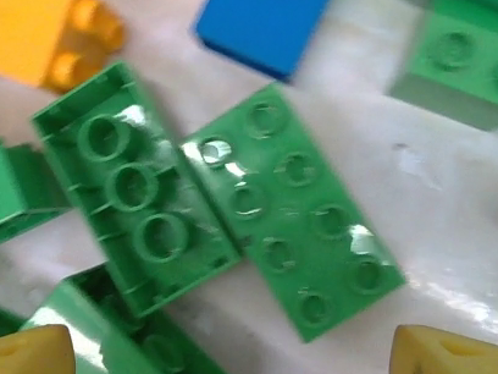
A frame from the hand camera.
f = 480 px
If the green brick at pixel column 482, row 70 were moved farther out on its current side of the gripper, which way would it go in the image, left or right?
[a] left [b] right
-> b
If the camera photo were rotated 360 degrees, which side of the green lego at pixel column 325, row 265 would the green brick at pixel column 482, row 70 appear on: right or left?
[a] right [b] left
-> a
